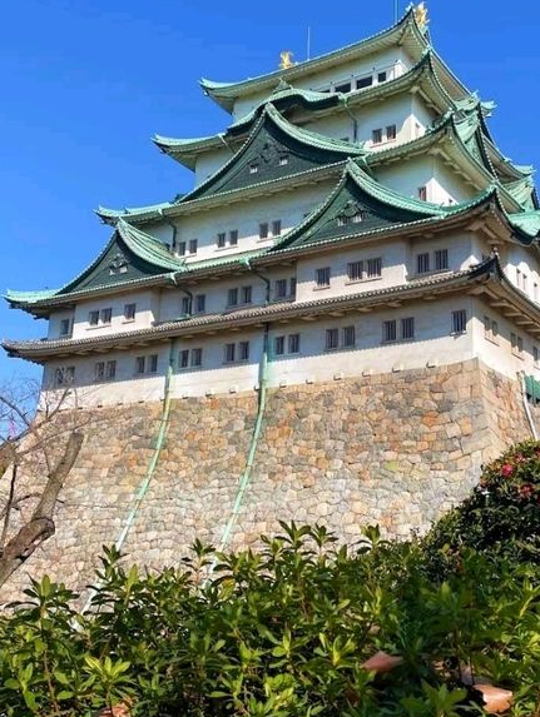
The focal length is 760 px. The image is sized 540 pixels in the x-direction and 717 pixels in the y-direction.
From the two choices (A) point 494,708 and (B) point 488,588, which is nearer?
(A) point 494,708

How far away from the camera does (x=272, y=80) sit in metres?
33.8

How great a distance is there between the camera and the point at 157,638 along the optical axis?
379cm

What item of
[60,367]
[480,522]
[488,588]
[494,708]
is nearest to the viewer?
[494,708]

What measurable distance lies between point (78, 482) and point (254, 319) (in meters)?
9.43

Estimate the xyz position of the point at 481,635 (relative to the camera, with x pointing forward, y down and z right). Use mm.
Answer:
(2930, 1048, 806)

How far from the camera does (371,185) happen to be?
78.4 ft

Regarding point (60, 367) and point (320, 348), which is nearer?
point (320, 348)

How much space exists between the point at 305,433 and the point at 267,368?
291 cm

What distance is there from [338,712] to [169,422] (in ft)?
81.1

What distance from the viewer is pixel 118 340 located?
2919cm

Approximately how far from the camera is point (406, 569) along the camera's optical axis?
5.17m

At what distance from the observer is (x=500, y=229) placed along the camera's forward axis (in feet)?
73.9

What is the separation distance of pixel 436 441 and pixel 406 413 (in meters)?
1.24

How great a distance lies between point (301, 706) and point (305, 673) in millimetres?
286

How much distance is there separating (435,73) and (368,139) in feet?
12.5

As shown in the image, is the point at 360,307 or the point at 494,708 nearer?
the point at 494,708

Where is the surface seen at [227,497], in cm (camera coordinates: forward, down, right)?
(2414, 432, -132)

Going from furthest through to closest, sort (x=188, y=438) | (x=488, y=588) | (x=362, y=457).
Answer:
(x=188, y=438) → (x=362, y=457) → (x=488, y=588)

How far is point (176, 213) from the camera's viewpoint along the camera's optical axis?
103ft

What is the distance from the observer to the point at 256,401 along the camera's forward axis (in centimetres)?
2540

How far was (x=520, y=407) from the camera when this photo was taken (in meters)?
22.7

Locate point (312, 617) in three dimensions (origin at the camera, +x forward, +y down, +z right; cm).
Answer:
(358, 119, 20)
